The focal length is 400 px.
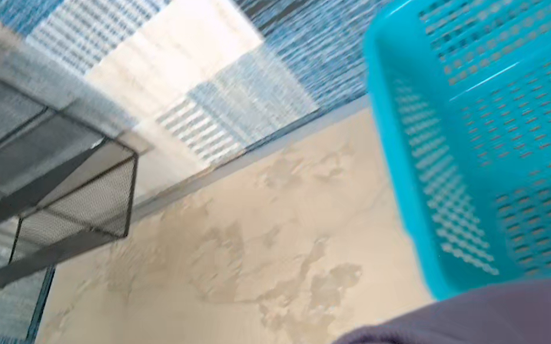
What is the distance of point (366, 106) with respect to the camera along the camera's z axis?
46.4 cm

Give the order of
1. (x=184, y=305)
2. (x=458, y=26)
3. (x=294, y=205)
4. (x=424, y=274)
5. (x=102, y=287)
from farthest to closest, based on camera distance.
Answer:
(x=102, y=287), (x=184, y=305), (x=294, y=205), (x=458, y=26), (x=424, y=274)

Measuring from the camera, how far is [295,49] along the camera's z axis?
0.472 metres

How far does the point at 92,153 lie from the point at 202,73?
0.196m

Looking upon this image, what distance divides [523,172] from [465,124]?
0.073 metres

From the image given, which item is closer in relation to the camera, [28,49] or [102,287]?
[28,49]

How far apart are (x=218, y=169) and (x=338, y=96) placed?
0.211 metres

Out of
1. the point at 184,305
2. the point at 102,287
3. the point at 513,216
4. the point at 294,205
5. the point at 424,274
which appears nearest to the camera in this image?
the point at 424,274

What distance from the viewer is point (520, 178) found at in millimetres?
306

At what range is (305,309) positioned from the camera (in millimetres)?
389

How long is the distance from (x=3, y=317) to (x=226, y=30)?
2.196 feet

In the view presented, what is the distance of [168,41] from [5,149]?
0.976 ft

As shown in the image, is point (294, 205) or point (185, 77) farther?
point (185, 77)

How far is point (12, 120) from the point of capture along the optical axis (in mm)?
558

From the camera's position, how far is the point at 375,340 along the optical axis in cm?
9.6

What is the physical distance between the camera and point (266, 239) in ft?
1.547

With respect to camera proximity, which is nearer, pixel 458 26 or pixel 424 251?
pixel 424 251

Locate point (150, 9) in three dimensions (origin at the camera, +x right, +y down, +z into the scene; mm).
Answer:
(-124, -154, 451)

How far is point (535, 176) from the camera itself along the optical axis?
0.979 feet

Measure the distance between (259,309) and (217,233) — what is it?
137 mm

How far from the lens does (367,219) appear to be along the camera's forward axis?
1.284 ft

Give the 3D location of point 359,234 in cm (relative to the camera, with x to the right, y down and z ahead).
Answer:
(8.6, 6.0, 38.9)

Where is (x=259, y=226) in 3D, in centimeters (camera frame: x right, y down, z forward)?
(-1.7, 6.3, 48.7)
